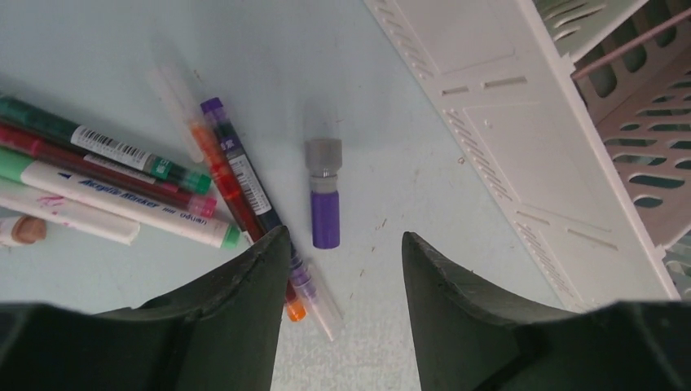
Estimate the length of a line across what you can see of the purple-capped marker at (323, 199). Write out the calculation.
Physical span ≈ 5.6 cm
Edge pixels: (323, 138), (323, 248)
Span in pixels = 248 − 138 = 110 px
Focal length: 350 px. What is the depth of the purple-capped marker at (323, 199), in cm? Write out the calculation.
Distance = focal length × physical span / span in pixels = 350 × 5.6 / 110 = 17.8 cm
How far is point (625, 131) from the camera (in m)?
0.19
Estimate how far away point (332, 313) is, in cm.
19.7
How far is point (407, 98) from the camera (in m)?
0.18
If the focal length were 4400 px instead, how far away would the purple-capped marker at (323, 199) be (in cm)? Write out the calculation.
Distance = focal length × physical span / span in pixels = 4400 × 5.6 / 110 = 224.0 cm
